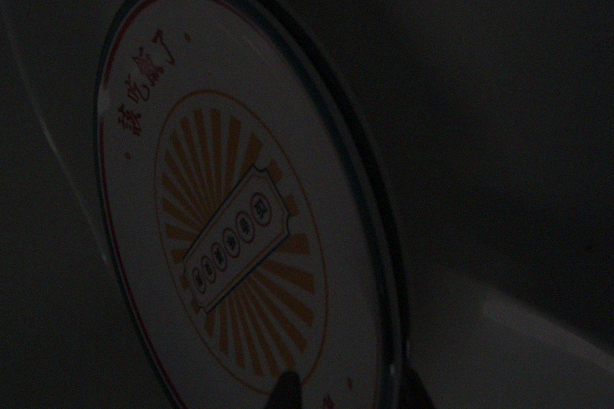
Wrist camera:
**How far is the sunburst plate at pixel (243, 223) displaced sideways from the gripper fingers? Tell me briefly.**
Should be 3.0cm to the left.

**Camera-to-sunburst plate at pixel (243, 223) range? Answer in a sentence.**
It's 14.0cm away.

